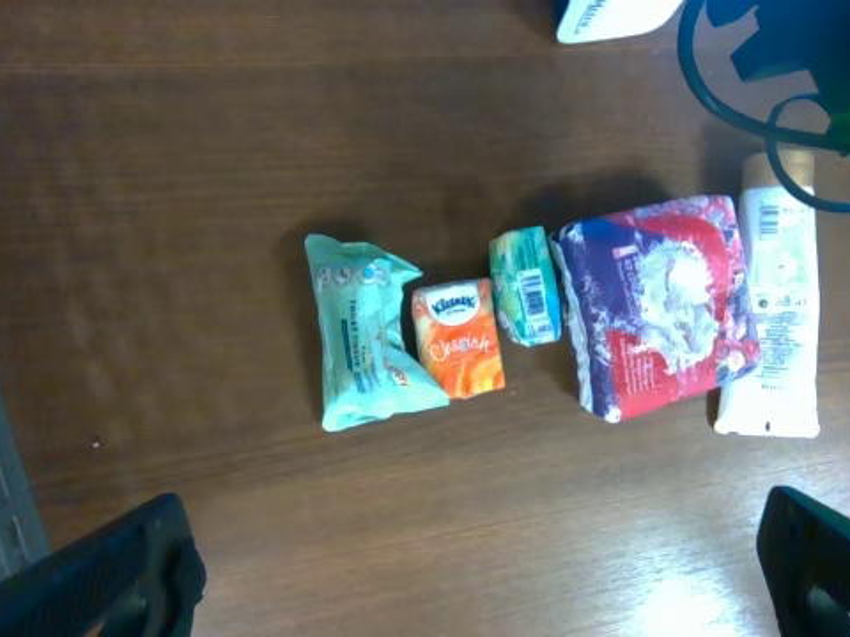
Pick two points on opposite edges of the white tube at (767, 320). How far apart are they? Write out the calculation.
Actual size ≈ 20.4 cm
Endpoints: (767, 161), (767, 434)
Apparent size = 434 − 161 = 273 px
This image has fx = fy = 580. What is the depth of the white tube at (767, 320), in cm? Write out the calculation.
Depth = focal length × actual size ÷ apparent size = 580 × 20.4 ÷ 273 = 43.3 cm
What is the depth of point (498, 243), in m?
0.374
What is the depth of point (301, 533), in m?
0.389
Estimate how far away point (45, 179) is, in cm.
35.1
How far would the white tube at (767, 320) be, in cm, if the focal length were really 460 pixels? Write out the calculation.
Depth = focal length × actual size ÷ apparent size = 460 × 20.4 ÷ 273 = 34.4 cm
